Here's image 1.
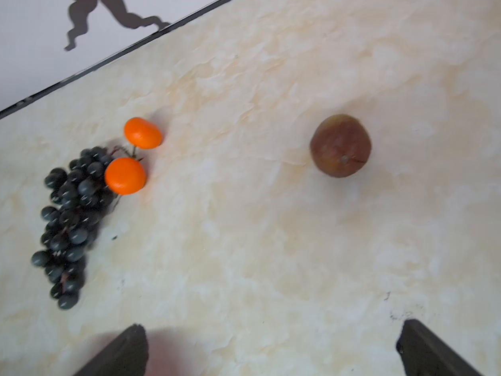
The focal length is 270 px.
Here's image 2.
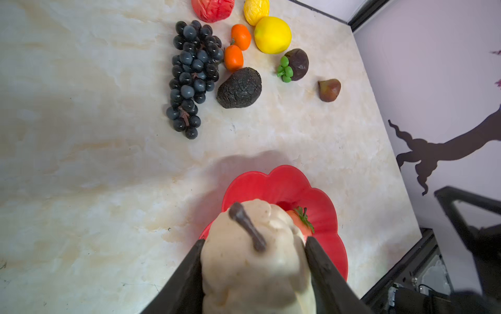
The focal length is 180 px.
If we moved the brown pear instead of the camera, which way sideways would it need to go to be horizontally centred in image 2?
Left
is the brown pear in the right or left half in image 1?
Right
